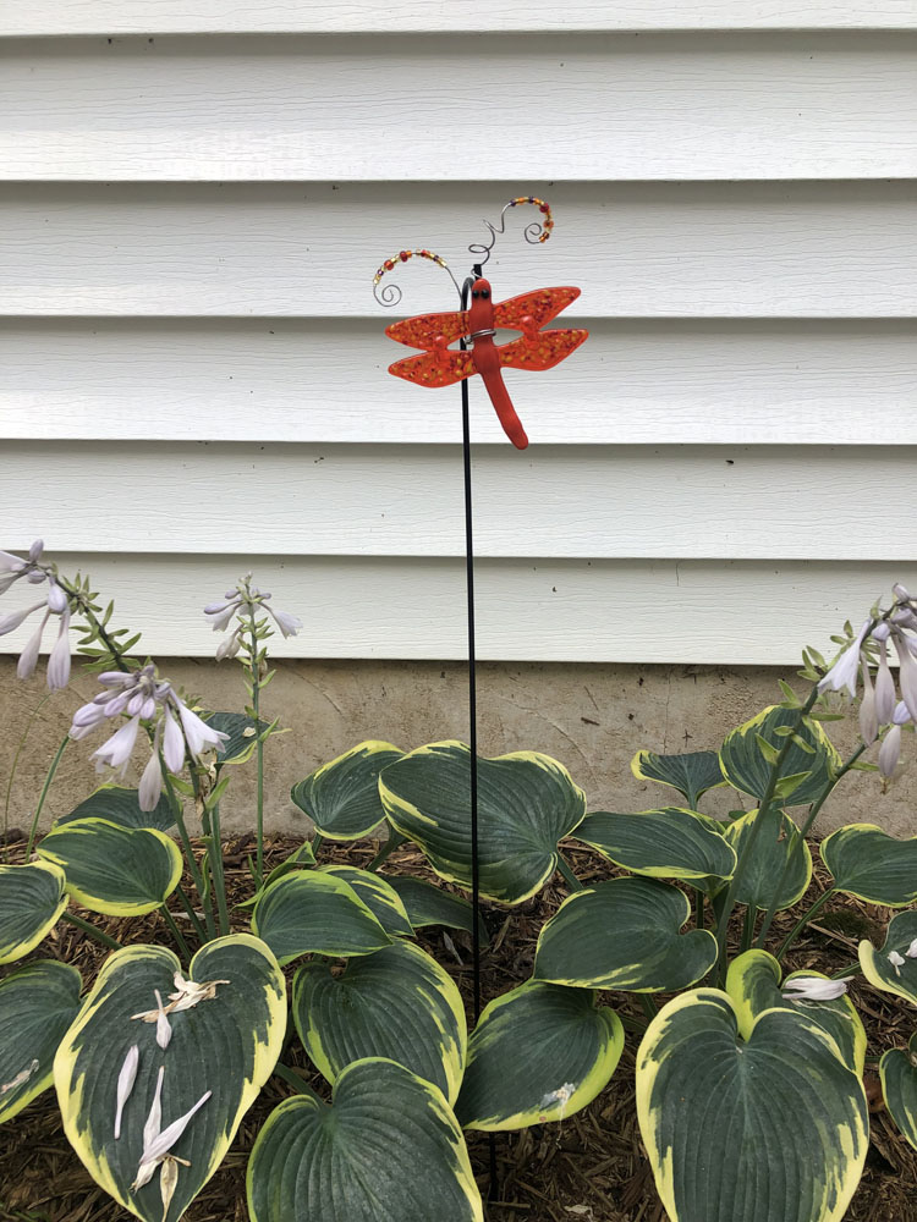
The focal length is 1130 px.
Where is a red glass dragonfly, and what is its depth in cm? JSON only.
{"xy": [486, 347], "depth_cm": 80.3}
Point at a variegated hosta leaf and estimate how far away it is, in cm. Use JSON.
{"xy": [504, 815], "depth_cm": 101.2}
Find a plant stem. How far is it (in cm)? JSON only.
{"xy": [756, 832], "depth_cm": 88.3}
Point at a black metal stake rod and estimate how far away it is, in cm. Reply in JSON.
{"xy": [473, 714], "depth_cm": 84.4}
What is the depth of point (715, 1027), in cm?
82.4
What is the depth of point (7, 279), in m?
1.161
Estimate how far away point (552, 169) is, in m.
1.098
